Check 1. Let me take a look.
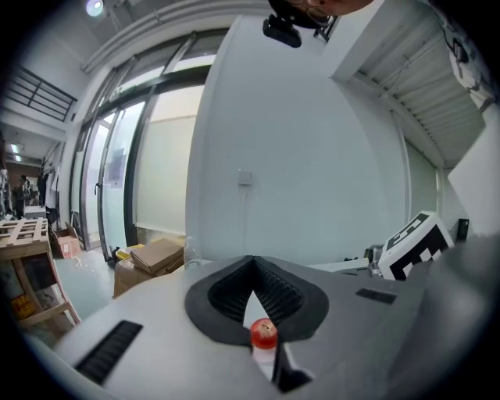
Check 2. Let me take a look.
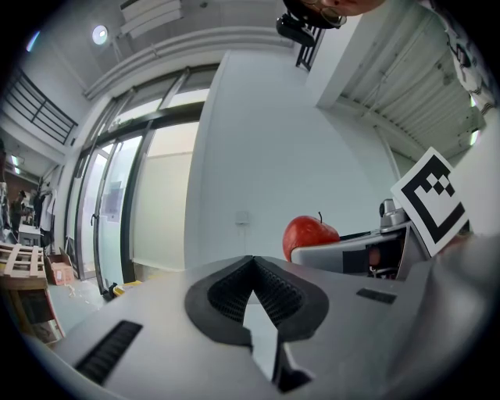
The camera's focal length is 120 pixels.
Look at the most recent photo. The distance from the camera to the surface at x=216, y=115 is 904 millimetres.
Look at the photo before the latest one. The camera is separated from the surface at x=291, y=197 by 713 millimetres.
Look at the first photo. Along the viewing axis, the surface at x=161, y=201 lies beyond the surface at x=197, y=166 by 333 millimetres.
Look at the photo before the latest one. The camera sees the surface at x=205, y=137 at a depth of 701 millimetres.
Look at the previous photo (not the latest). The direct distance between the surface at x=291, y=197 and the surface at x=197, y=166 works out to 610 millimetres.
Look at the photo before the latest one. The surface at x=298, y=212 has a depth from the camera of 712 millimetres.
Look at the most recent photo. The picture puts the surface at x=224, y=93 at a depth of 990 millimetres.
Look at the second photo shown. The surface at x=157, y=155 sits 1167 millimetres from the camera.
